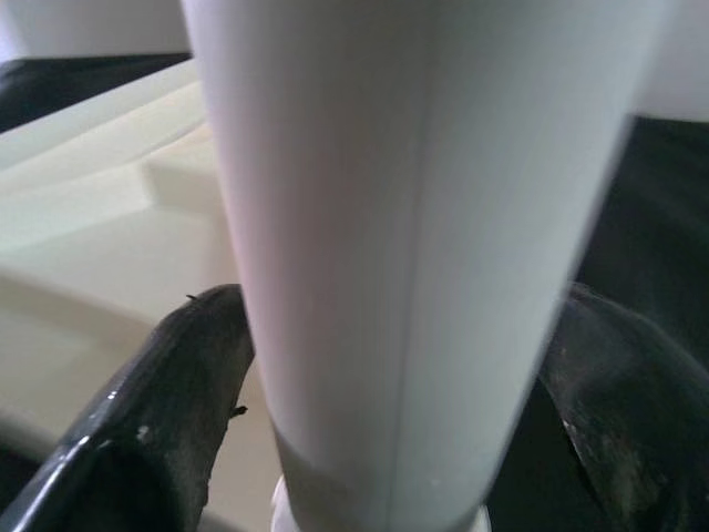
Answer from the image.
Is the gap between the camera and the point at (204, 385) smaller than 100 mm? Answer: Yes
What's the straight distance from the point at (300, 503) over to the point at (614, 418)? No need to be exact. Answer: Approx. 51 mm
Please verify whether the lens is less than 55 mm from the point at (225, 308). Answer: No
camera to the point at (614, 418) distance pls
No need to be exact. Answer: Approx. 66 mm
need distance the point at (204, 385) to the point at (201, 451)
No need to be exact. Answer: Approx. 9 mm
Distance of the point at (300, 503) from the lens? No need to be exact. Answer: Approx. 75 mm
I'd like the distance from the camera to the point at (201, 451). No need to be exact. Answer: Approx. 65 mm
